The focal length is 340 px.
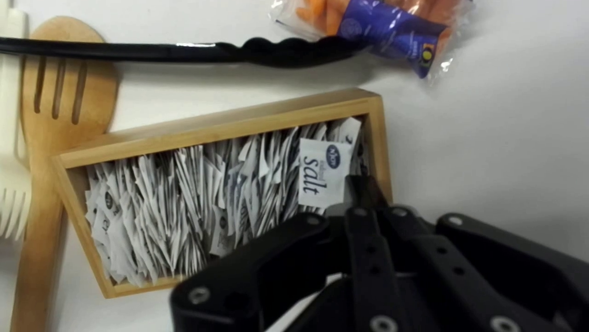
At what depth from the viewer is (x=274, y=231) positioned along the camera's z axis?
4.45 inches

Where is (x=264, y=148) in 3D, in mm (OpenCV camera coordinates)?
(-17, -10, 181)

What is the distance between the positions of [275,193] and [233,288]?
0.10m

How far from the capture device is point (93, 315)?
0.894 ft

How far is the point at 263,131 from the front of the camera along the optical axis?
17.4 centimetres

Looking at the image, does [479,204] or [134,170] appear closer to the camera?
[134,170]

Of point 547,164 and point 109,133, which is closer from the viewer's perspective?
point 109,133

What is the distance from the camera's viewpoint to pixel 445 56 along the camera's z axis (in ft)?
0.70

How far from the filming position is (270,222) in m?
0.18

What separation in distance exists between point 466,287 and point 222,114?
17.2cm

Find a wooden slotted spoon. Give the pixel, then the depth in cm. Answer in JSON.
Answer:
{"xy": [68, 101], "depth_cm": 21.5}

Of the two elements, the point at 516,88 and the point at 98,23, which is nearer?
the point at 98,23

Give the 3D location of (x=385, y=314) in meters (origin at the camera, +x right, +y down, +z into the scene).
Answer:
(0.019, 0.031, 0.071)

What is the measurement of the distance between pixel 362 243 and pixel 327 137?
0.09 metres

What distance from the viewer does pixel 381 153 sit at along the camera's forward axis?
181 millimetres

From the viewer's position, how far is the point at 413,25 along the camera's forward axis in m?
0.19

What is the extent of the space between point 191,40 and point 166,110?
4.9cm

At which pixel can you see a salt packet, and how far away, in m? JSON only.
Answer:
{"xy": [320, 173], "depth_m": 0.182}

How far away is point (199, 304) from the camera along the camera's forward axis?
0.270ft

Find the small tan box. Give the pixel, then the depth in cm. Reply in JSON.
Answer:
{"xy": [216, 124], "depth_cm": 17.5}
